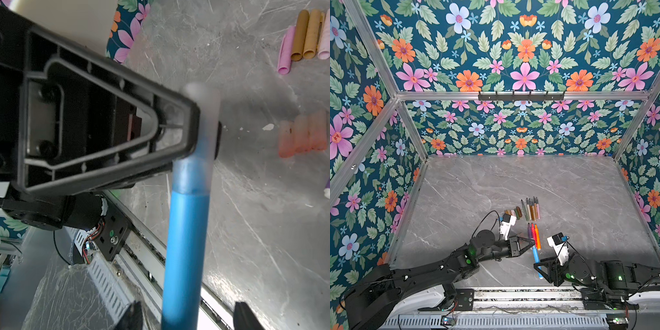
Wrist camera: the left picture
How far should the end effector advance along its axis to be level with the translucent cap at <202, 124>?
19 millimetres
